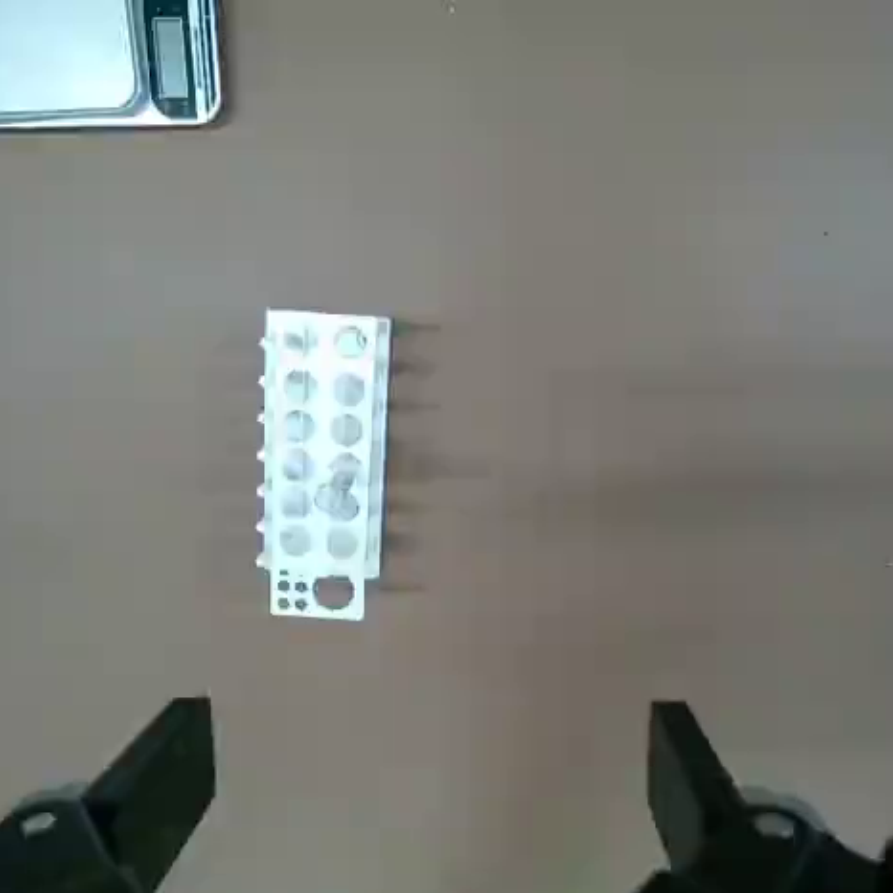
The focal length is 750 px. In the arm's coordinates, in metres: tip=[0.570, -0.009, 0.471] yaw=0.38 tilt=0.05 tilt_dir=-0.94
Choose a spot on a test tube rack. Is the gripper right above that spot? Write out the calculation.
Test tube rack: pixel (320, 460)
Where the gripper would land: (467, 432)
Gap right in the picture ≈ -0.105 m
Gap up in the picture ≈ -0.009 m
Picture right, in the arm's axes = (cos(yaw), sin(yaw)) = (cos(0.38), sin(0.38)) = (0.929, 0.371)
Picture up, in the arm's axes = (-sin(yaw), cos(yaw)) = (-0.371, 0.929)
Move = gap right × picture right + gap up × picture up = -0.105 × (0.929, 0.371) + (-0.009) × (-0.371, 0.929) = (-0.094, -0.047) m
New position = tip + move = (0.570, -0.009) + (-0.094, -0.047) = (0.476, -0.056) m
Distance to move = √((-0.094)² + (-0.047)²) = 0.105 m
Lined up (within 0.02 m)? 0.105 ≥ 0.02, so no
